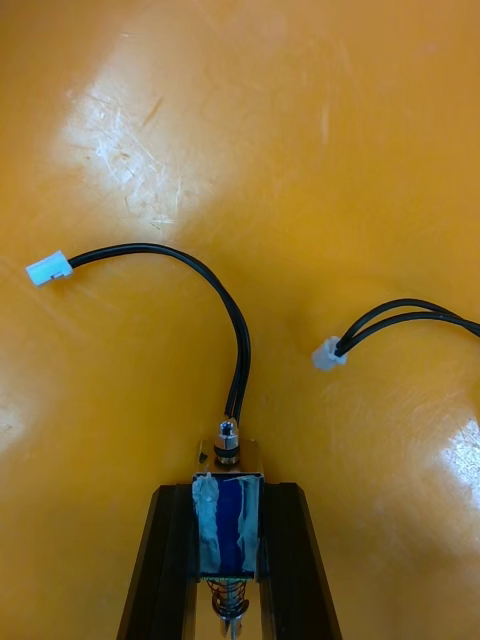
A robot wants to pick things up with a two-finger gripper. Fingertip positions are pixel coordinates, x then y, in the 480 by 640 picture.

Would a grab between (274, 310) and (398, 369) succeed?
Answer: No

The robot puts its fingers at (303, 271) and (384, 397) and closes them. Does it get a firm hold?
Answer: Yes

